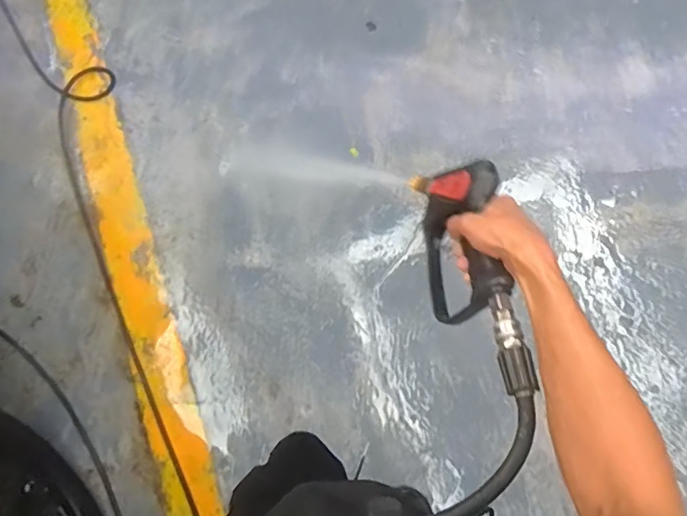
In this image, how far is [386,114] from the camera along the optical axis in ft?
6.011

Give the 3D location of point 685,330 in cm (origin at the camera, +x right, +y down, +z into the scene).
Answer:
(96.2, 20.3, 150.1)

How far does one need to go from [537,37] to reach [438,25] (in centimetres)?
34.0

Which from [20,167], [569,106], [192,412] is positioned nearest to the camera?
[192,412]

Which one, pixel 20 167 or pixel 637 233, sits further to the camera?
pixel 20 167

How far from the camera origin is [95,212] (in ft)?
6.011

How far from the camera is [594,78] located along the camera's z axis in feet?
5.879

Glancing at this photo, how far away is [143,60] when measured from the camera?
202.7cm

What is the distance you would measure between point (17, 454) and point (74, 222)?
0.767 metres

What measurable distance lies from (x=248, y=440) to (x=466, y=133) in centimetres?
116.3

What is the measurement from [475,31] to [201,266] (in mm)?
1224

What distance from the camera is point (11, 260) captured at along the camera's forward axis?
184.0cm

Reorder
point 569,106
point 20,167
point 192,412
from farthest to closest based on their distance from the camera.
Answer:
point 20,167
point 569,106
point 192,412

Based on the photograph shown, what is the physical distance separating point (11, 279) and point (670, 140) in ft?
7.084

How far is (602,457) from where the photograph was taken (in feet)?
1.378

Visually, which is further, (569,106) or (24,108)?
(24,108)

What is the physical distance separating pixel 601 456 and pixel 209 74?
6.040ft

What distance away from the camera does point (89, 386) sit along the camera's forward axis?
1.671 m

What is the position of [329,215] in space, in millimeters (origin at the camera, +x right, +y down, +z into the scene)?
(-44, -133, 1727)

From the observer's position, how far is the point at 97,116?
198.4cm

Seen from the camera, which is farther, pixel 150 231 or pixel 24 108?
pixel 24 108

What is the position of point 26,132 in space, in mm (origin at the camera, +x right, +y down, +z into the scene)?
(-1152, -456, 2037)

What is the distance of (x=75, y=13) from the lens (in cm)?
214.8
